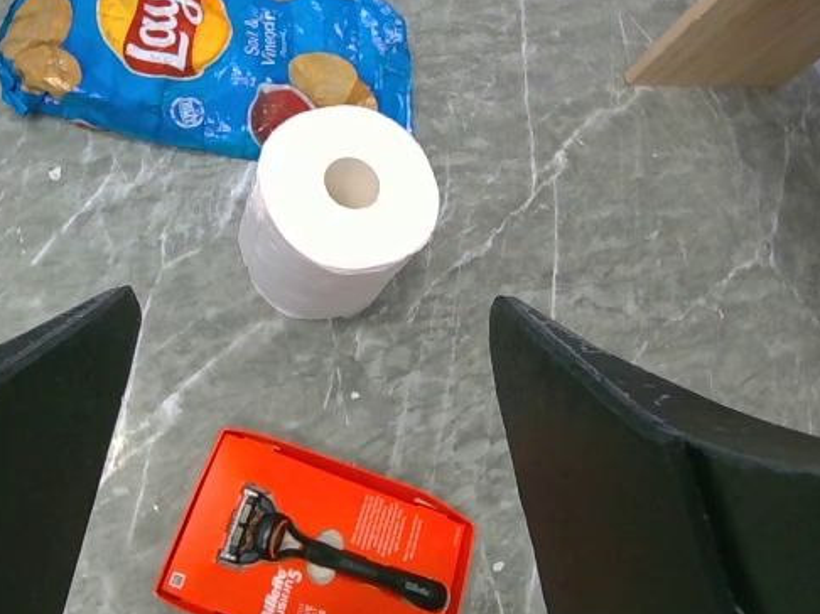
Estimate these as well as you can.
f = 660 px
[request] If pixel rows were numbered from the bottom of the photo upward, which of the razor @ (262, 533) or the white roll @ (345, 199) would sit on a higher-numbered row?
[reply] The white roll
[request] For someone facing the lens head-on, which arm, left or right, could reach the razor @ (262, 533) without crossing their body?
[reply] Right
